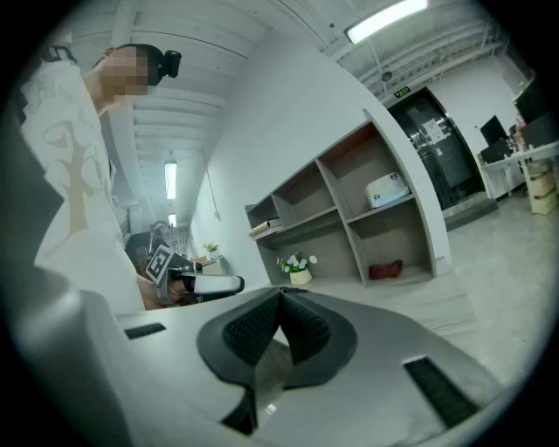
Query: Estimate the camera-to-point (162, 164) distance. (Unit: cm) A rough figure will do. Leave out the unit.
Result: 172
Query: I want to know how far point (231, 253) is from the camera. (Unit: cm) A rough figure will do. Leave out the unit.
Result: 169
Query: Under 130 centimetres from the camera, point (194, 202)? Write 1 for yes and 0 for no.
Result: 0
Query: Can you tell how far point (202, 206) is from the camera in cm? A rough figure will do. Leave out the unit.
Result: 232
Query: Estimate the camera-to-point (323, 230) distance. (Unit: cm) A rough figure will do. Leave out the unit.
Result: 68
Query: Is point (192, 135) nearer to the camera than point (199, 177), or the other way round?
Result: point (192, 135)
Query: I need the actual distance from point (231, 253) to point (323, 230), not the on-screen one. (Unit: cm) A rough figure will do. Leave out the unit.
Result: 140
